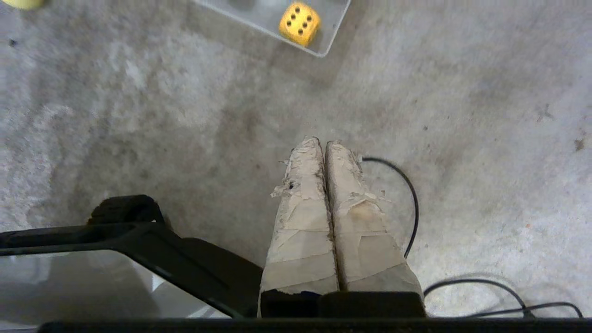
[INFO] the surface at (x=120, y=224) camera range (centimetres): 38
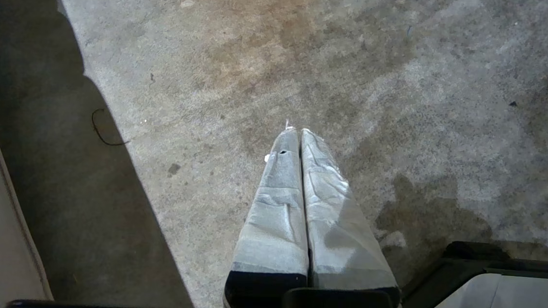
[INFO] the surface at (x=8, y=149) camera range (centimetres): 62
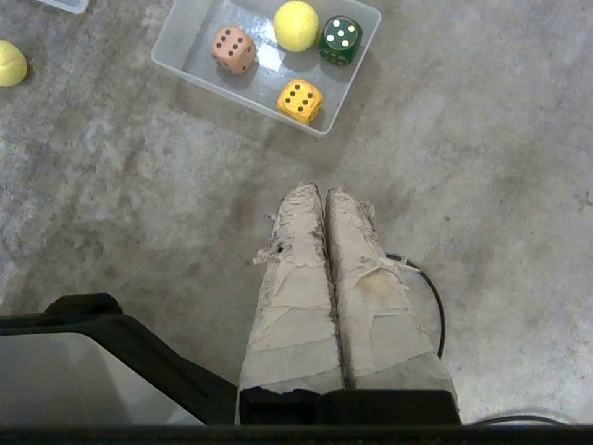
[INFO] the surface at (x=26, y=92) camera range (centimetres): 63
